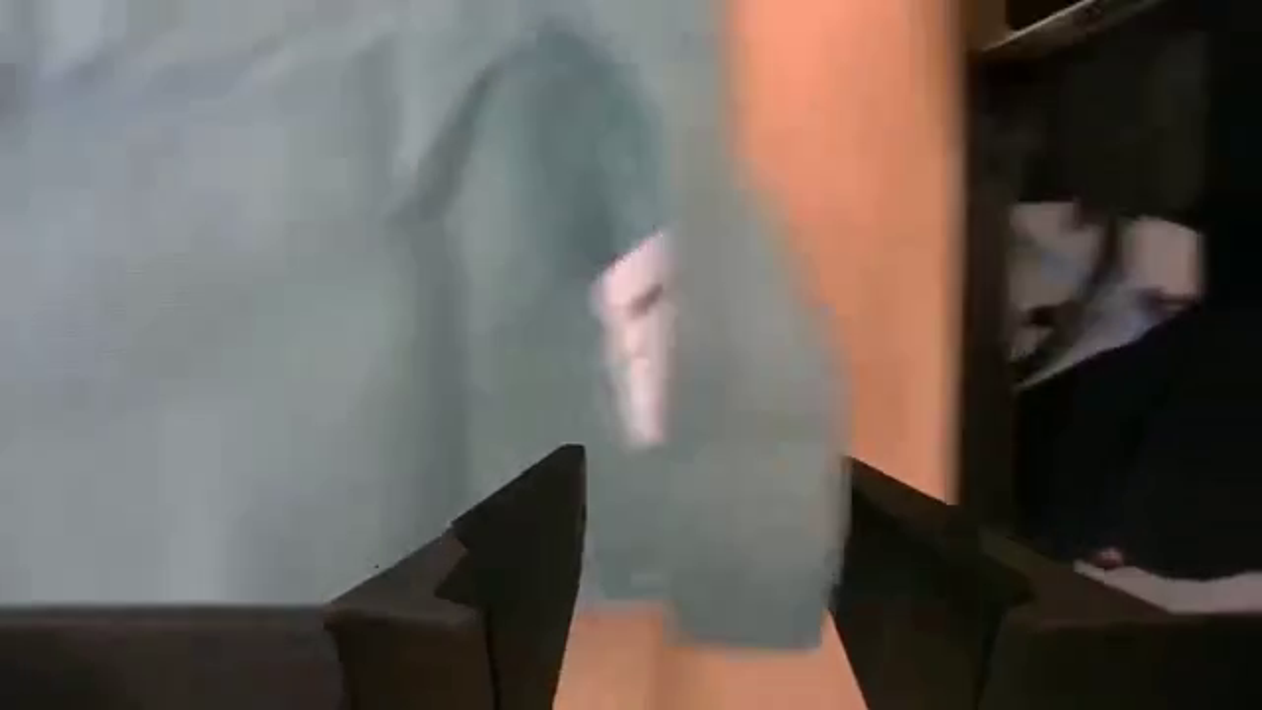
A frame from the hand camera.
Input: Next: the cloth at [336, 188] or the white label at [633, 304], which is closer to the camera?
Output: The cloth
Input: I'm curious how wide the white label at [633, 304] is.
Output: 0.6 in
Input: how long the white label at [633, 304] in real life
Output: 1.6 in
